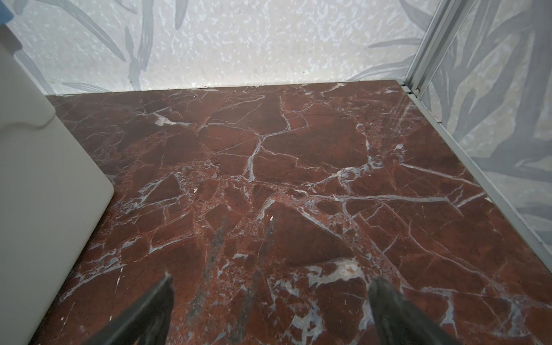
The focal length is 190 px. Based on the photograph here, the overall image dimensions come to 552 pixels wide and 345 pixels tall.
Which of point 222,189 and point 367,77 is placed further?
point 367,77

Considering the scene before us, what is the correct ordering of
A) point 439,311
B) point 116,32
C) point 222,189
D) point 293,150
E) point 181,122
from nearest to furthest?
point 439,311
point 222,189
point 293,150
point 181,122
point 116,32

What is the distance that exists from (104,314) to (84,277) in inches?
1.78

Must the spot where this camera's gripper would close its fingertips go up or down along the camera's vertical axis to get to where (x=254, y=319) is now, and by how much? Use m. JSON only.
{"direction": "down", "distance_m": 0.063}

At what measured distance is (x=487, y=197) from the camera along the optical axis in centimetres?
21.9

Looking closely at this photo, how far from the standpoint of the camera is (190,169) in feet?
0.860

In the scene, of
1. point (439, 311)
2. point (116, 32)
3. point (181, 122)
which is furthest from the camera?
point (116, 32)

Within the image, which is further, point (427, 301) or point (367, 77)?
point (367, 77)

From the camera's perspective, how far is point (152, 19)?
13.93 inches

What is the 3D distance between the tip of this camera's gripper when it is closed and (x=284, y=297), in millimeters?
92

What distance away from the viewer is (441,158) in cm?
25.7

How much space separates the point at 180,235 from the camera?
207 millimetres

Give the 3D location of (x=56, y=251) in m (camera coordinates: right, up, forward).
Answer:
(-0.191, -0.065, 0.175)

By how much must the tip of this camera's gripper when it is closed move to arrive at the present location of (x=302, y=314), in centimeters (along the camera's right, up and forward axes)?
(2.9, -5.9, 6.7)

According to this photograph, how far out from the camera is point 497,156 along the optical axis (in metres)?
0.280

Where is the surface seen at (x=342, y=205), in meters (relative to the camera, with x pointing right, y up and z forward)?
(0.084, -0.033, 0.222)

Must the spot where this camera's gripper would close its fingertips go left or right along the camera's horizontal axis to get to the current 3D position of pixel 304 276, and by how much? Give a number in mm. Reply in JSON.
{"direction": "right", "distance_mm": 34}

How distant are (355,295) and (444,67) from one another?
0.423m

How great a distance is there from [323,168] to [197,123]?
8.41 inches

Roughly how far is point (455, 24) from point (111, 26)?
606mm

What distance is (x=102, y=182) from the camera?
22.3cm

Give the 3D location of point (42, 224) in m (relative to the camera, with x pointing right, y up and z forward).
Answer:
(-0.192, -0.040, 0.165)

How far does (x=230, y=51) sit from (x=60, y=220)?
1.182 feet

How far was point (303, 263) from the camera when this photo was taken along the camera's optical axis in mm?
186

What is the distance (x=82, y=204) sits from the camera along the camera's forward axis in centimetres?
19.9

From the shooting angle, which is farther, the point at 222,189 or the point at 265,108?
the point at 265,108

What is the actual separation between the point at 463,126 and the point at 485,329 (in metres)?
0.305
